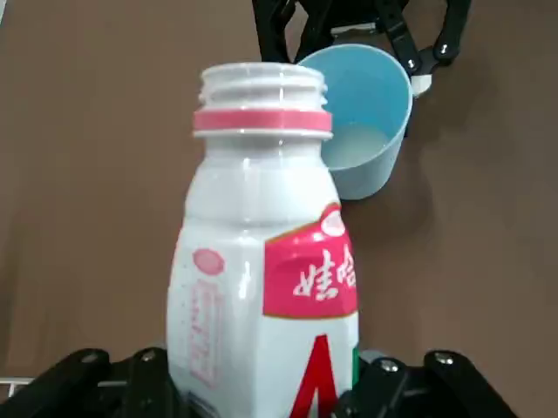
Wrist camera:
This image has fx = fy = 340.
<question>How much distance lies between pixel (299, 198) and the bottle at pixel (265, 270), point to point?</question>
<answer>around 20 mm</answer>
<question>How much distance separates the camera from the bottle at pixel (265, 270)?</question>
<answer>around 84 mm</answer>
<question>depth of the cup at pixel (363, 122)</question>
<answer>around 243 mm</answer>
<question>How far is it from the cup at pixel (363, 122) over to pixel (327, 286)?</question>
<answer>around 183 mm</answer>
<question>At what distance from the camera does pixel (503, 383) appear?</question>
<answer>around 193 mm</answer>
<question>Please determine whether pixel (159, 286) is closer to the camera than pixel (327, 286). True or false?</question>
<answer>false</answer>
<question>How far does pixel (19, 116) lie from the point of view of this shot?</question>
<answer>around 397 mm</answer>
<question>I need to know: is pixel (153, 144) nearer the camera than pixel (233, 304) is? True or false?</question>
<answer>false</answer>
